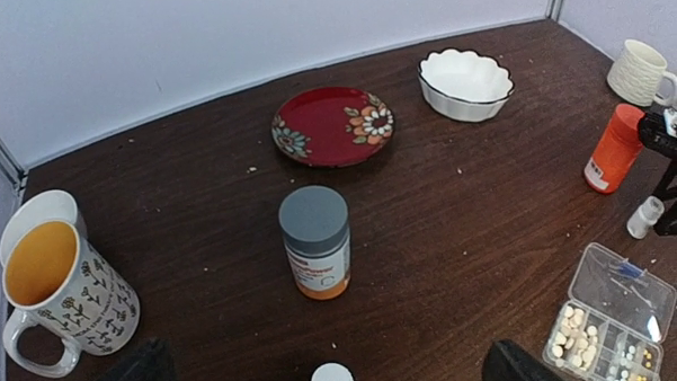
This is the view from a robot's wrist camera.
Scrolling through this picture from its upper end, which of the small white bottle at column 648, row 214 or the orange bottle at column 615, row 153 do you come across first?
The orange bottle.
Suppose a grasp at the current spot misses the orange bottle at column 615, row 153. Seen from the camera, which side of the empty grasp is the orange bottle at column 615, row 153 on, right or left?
Right.
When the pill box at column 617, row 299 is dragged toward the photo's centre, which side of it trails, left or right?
Right.
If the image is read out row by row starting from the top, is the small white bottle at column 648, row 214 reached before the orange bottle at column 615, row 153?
No.
